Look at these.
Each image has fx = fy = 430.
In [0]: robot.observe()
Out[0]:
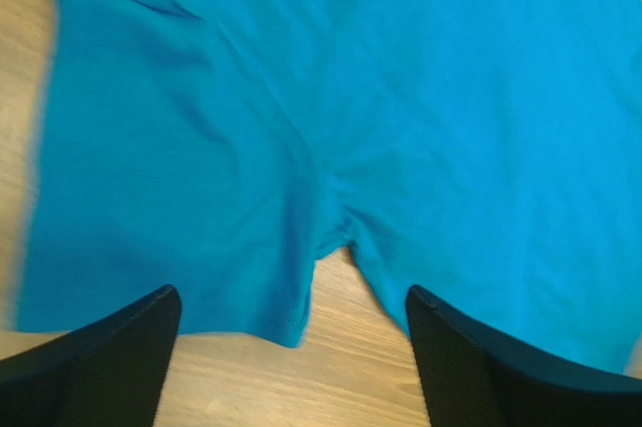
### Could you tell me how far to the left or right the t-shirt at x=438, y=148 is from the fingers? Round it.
That's 10 cm right.

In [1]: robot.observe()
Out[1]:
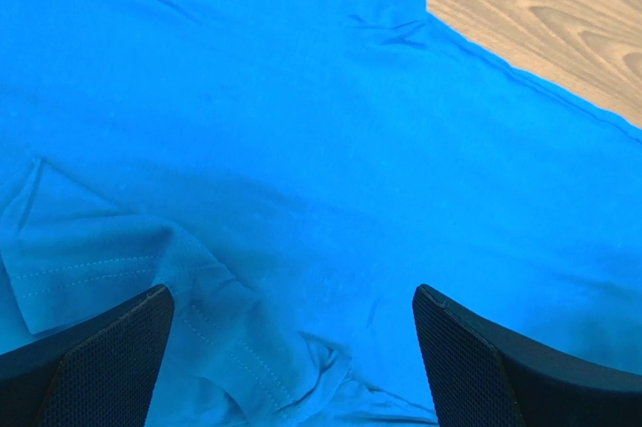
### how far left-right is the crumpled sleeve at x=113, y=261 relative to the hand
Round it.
8 cm left, approximately.

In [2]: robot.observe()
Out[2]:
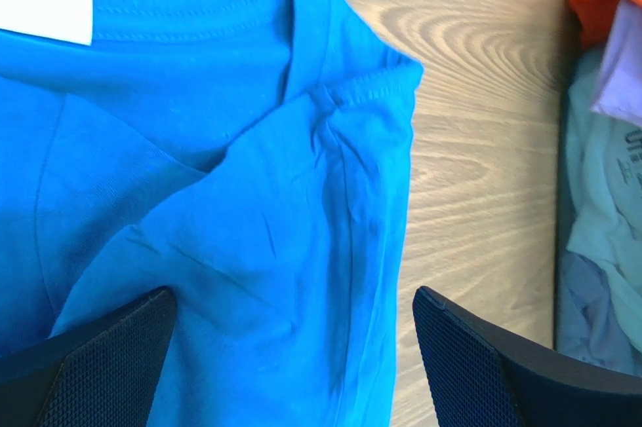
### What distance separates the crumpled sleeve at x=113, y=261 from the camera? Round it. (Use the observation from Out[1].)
That's 18 cm.

